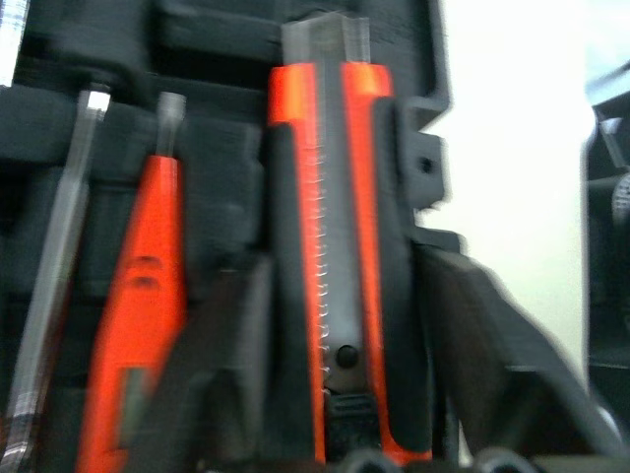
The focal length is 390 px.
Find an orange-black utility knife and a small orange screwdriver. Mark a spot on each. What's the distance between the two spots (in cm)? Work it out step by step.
Orange-black utility knife: pixel (341, 247), depth ≈ 9.6 cm
Small orange screwdriver: pixel (138, 324), depth ≈ 7.9 cm
Difference in the image plane ≈ 4.5 cm
Depth difference = 9.6 - 7.9 = 1.7 cm
Total distance = √(difference in the image plane² + depth difference²) = √(4.5² + 1.7²) = 4.8 cm
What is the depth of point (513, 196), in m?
0.141
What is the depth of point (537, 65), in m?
0.158
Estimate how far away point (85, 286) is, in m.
0.085
